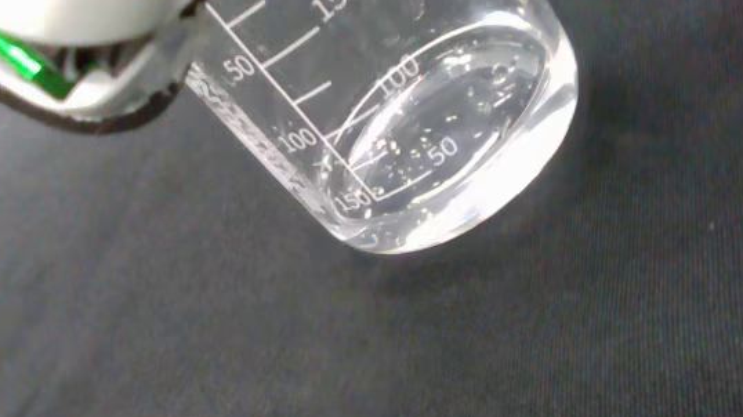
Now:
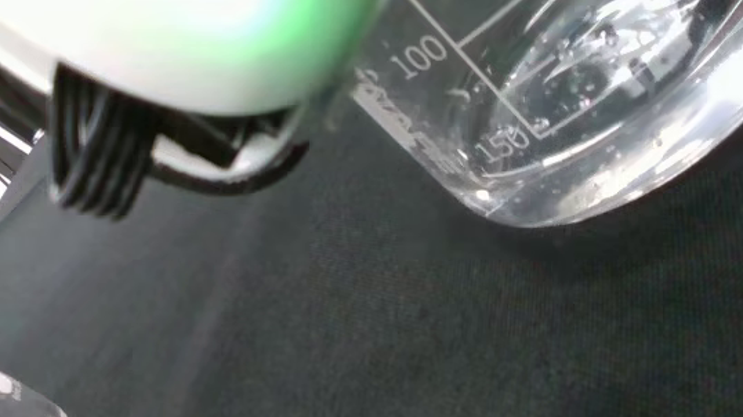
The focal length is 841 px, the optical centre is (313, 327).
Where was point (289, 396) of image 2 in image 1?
[170, 324]
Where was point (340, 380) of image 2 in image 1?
[207, 316]
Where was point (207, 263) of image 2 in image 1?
[114, 206]
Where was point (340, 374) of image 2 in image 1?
[207, 312]
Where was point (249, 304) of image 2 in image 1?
[146, 248]
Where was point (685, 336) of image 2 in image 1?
[407, 312]
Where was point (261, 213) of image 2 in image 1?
[162, 171]
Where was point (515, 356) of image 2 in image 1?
[318, 313]
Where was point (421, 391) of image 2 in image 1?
[259, 330]
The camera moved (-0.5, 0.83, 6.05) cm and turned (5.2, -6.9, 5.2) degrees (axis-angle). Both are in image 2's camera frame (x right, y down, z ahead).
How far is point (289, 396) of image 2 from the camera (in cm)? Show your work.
In image 1: (170, 324)
Lens distortion: small
Corrected for the turn = (170, 324) rotated by (-5.2, 6.9, -5.2) degrees = (276, 408)
Parallax in x = 276 - 289 = -13 px
Pixels from centre = 276 - 313 = -37 px
Depth = (focal length * move right - pixels from centre * move ahead) / parallax = (841 * (-0.5) - (-37) * 6.05) / (-13) = (-420.5 - (-223.85)) / (-13) = -196.65 / (-13) = 15.1 cm
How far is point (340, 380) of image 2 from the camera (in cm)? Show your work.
In image 1: (207, 316)
Lens distortion: small
Corrected for the turn = (207, 316) rotated by (-5.2, 6.9, -5.2) degrees = (311, 397)
Parallax in x = 311 - 340 = -29 px
Pixels from centre = 311 - 313 = -2 px
Depth = (focal length * move right - pixels from centre * move ahead) / parallax = (841 * (-0.5) - (-2) * 6.05) / (-29) = (-420.5 - (-12.1)) / (-29) = -408.4 / (-29) = 14.1 cm
